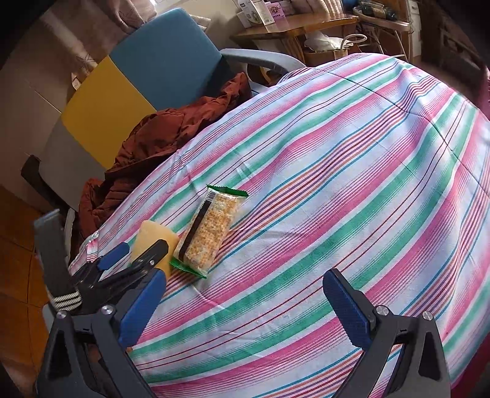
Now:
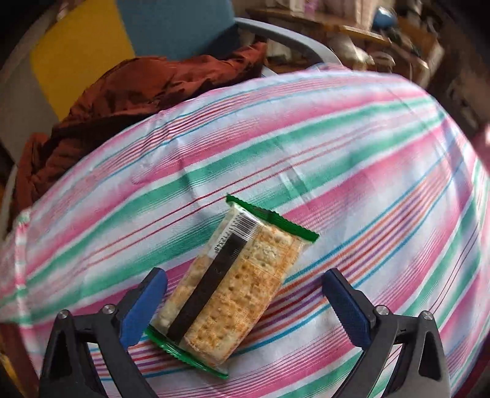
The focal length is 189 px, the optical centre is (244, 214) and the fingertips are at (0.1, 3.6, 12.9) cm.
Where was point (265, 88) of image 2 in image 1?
[233, 118]
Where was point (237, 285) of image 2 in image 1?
[208, 222]
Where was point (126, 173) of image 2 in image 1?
[163, 189]
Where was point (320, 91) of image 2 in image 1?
[270, 104]
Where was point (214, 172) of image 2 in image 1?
[205, 177]
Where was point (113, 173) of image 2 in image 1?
[155, 191]
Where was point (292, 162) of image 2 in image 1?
[243, 160]
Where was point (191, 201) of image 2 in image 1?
[195, 194]
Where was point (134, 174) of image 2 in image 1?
[167, 189]
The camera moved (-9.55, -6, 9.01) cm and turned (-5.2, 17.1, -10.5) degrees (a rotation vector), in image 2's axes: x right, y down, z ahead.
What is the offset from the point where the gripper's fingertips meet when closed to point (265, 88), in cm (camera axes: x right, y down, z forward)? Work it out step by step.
Match in image 1: (233, 118)
Lens distortion: large, but it mostly cancels out here
Without the rotation = (233, 118) rotated by (5.2, -17.1, 10.5) degrees = (194, 84)
Disparity in x = 194 - 265 = -71 px
Pixels from centre = 194 - 244 = -50 px
Depth = (focal length · move right - pixels from centre · move ahead) / disparity = (189 · (-9.55) - (-50) · 9.01) / (-71) = (-1804.95 - (-450.5)) / (-71) = -1354.45 / (-71) = 19.1 cm
Right of the camera ≈ 2.6 cm
Down from the camera ≈ -15.3 cm
From the fingertips = (right, down, depth) - fingertips = (2.6, -15.3, 19.1) - (0.1, 3.6, 12.9) = (2.5, -18.9, 6.2) cm
Is that point where the fingertips would close? no
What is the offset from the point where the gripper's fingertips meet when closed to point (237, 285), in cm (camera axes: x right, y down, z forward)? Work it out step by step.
Match in image 1: (208, 222)
Lens distortion: small
Without the rotation = (208, 222) rotated by (5.2, -17.1, 10.5) degrees = (145, 192)
Disparity in y = 192 - 285 = -93 px
Pixels from centre = 192 - 214 = -22 px
Depth = (focal length · move down - pixels from centre · move ahead) / disparity = (189 · (-6) - (-22) · 9.01) / (-93) = (-1134 - (-198.22)) / (-93) = -935.78 / (-93) = 10.1 cm
Right of the camera ≈ -0.4 cm
Down from the camera ≈ 4.0 cm
From the fingertips = (right, down, depth) - fingertips = (-0.4, 4.0, 10.1) - (0.1, 3.6, 12.9) = (-0.5, 0.4, -2.8) cm
Is that point where the fingertips would close? maybe
